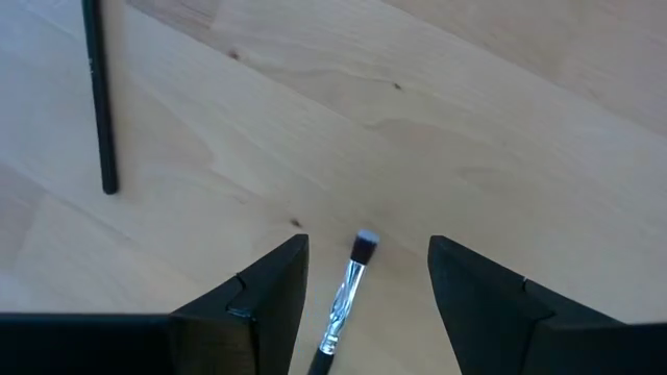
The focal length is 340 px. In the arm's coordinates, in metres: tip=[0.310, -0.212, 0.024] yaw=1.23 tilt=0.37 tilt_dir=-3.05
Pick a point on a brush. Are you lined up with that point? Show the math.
Brush: pixel (367, 240)
Where the gripper would land: (373, 236)
Gap right in the picture ≈ -0.002 m
Gap up in the picture ≈ -0.002 m
Picture right, in the arm's axes = (cos(yaw), sin(yaw)) = (cos(1.23), sin(1.23)) = (0.334, 0.942)
Picture up, in the arm's axes = (-sin(yaw), cos(yaw)) = (-0.942, 0.334)
Move = gap right × picture right + gap up × picture up = -0.002 × (0.334, 0.942) + (-0.002) × (-0.942, 0.334) = (0.001, -0.003) m
Target = tip + move = (0.310, -0.212) + (0.001, -0.003) = (0.311, -0.215) m
Distance to move = √(0.001² + (-0.003)²) = 0.003 m
Lined up (within 0.02 m)? 0.003 < 0.02, so yes
